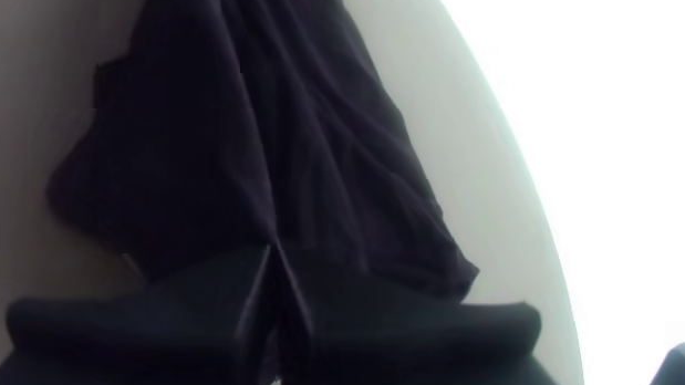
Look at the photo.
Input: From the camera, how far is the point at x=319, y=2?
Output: It's 37.5 centimetres away.
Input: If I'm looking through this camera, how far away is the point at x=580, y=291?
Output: About 54.2 centimetres.
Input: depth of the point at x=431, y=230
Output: Roughly 31.6 centimetres from the viewpoint.
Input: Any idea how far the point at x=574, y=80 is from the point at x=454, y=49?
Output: I'd say 21.6 centimetres.
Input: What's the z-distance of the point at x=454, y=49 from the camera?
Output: That's 50.9 centimetres.
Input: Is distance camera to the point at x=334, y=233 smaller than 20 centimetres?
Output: No
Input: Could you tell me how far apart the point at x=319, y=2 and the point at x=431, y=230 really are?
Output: I'd say 26.2 centimetres.
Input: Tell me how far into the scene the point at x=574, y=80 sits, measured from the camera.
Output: Roughly 50.8 centimetres.
